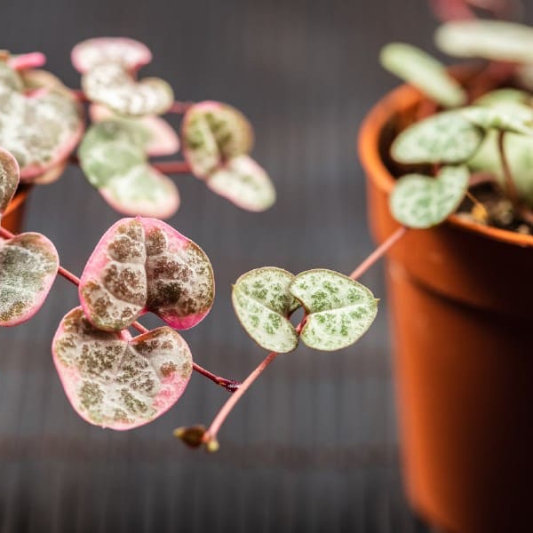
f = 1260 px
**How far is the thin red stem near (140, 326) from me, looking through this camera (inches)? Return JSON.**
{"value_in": 6.9}

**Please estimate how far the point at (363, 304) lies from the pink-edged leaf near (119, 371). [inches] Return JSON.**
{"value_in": 1.3}

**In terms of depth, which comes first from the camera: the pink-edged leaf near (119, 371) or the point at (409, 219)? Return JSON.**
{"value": "pink-edged leaf near (119, 371)"}

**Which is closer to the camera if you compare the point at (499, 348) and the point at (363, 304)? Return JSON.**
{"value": "point at (363, 304)"}

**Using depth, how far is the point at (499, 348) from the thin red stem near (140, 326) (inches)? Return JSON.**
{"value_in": 2.6}

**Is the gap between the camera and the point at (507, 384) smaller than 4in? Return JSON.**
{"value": false}

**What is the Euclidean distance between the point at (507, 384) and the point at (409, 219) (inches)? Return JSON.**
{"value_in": 1.4}

